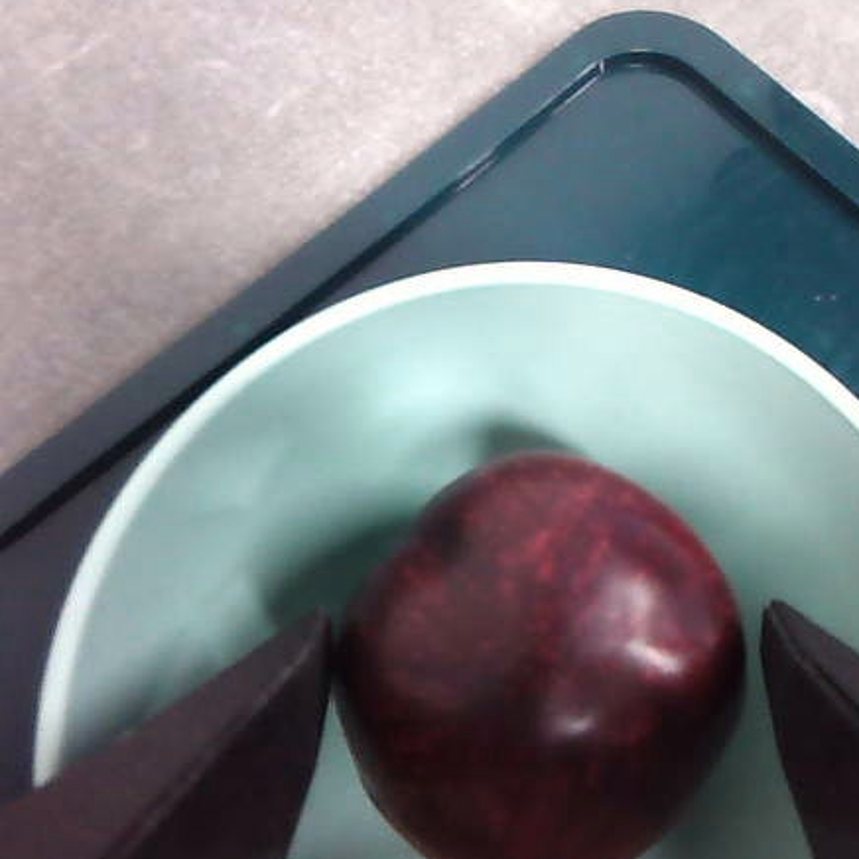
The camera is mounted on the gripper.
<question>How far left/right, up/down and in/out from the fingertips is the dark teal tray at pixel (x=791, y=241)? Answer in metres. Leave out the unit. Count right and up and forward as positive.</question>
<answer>(0.054, 0.037, 0.102)</answer>
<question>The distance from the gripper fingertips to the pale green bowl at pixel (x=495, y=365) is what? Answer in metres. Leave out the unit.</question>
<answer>0.048</answer>
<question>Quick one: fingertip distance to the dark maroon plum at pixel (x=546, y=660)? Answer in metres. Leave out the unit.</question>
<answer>0.020</answer>
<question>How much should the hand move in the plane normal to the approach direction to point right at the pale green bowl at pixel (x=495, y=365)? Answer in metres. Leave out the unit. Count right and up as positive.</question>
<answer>(-0.010, 0.026)</answer>
